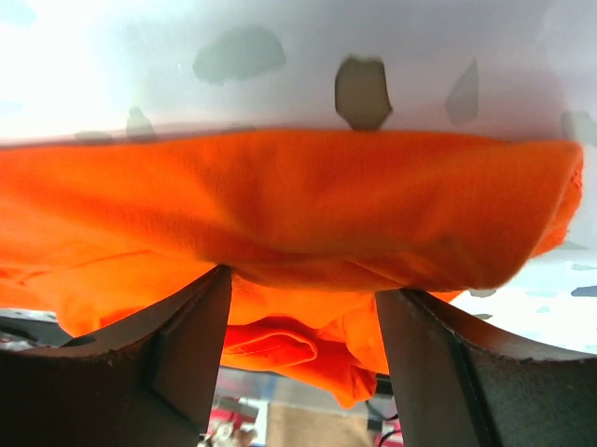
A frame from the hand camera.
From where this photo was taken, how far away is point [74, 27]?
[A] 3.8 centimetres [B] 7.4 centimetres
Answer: B
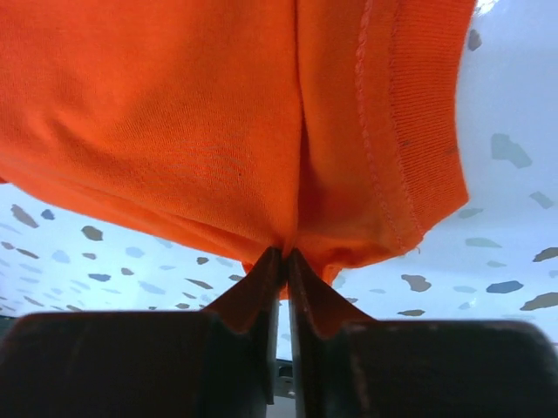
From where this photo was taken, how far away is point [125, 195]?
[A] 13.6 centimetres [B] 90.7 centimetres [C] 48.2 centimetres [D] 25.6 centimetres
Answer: A
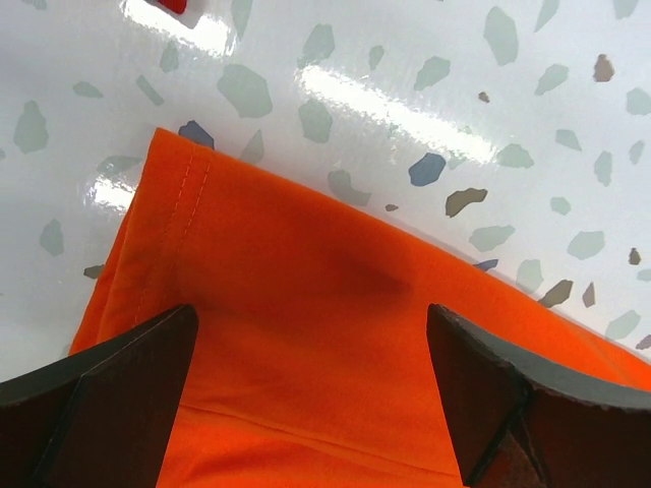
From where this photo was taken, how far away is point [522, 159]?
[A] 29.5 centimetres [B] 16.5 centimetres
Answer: B
